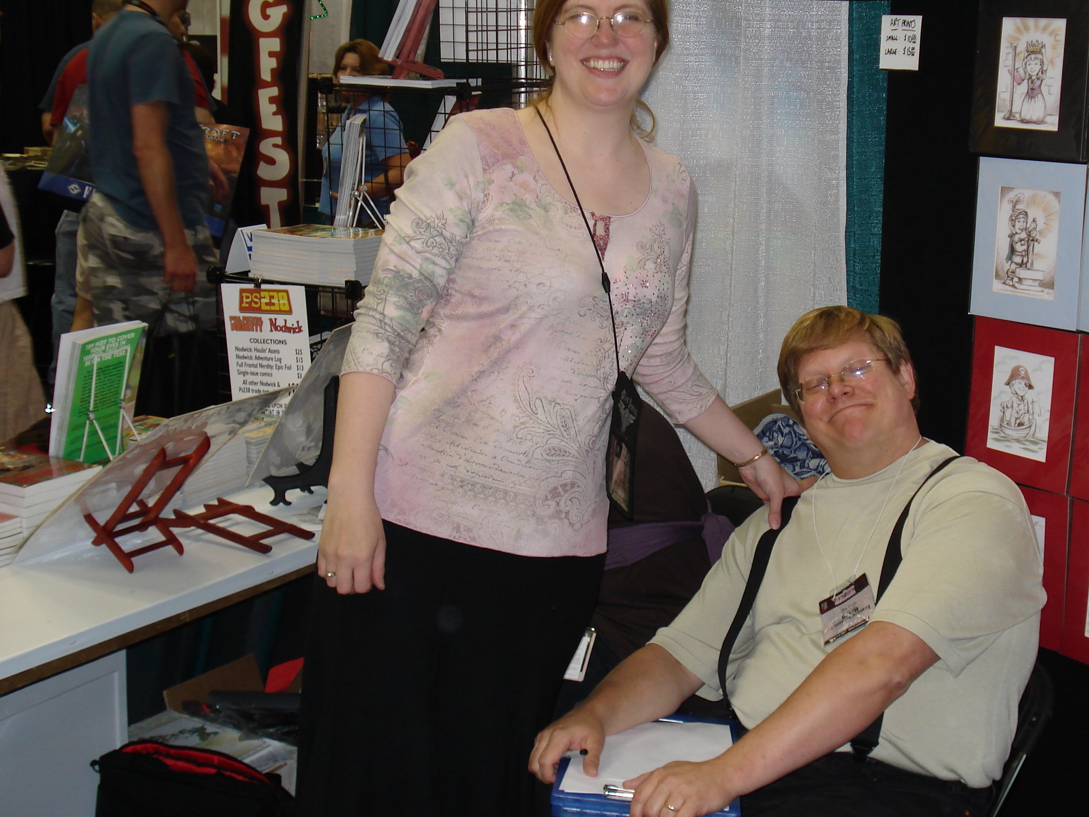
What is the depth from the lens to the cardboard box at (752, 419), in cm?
250.6
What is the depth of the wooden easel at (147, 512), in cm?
172.5
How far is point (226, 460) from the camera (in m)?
1.985
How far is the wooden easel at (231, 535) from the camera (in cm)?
178.9
